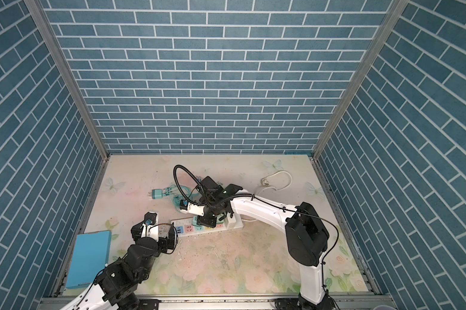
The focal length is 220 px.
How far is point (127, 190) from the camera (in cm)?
109.0
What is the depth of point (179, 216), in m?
0.989
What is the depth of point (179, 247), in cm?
90.4
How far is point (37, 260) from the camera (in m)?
0.754
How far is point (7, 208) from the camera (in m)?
0.637
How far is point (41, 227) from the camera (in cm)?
77.4
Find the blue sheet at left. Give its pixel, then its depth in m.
(90, 254), 0.850 m
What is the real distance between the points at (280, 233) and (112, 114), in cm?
95.7
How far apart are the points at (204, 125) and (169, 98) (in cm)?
22.5
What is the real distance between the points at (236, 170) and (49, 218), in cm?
84.7
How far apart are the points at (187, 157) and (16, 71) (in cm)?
76.9
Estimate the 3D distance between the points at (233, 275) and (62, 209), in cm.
72.5
